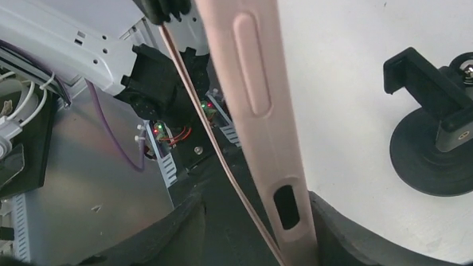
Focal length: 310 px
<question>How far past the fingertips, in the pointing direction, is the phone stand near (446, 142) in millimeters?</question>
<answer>roughly 63 mm</answer>
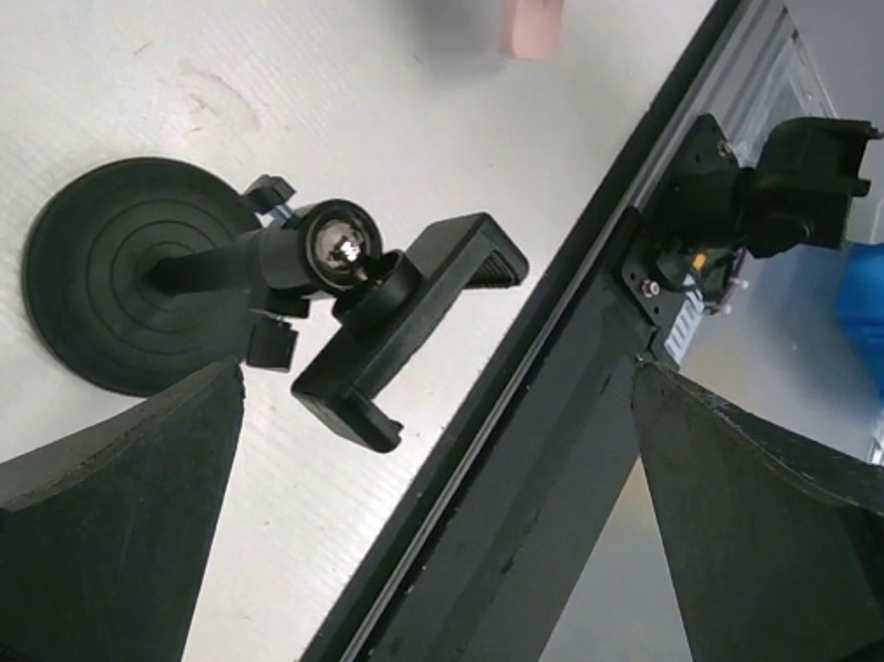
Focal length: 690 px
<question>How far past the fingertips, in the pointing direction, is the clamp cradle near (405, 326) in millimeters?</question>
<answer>roughly 29 mm</answer>
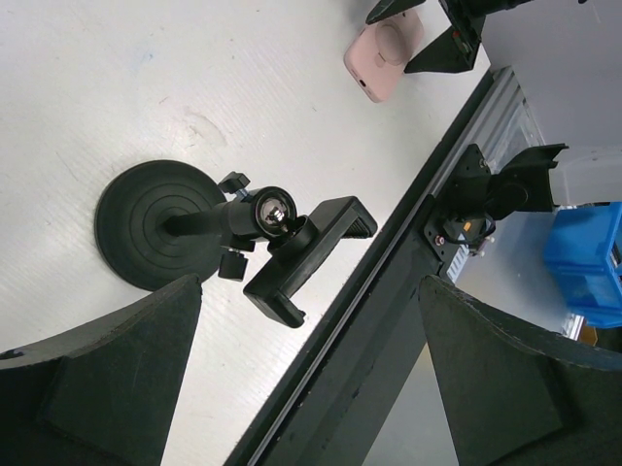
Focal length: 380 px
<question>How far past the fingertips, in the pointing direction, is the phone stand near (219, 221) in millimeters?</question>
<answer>roughly 63 mm</answer>
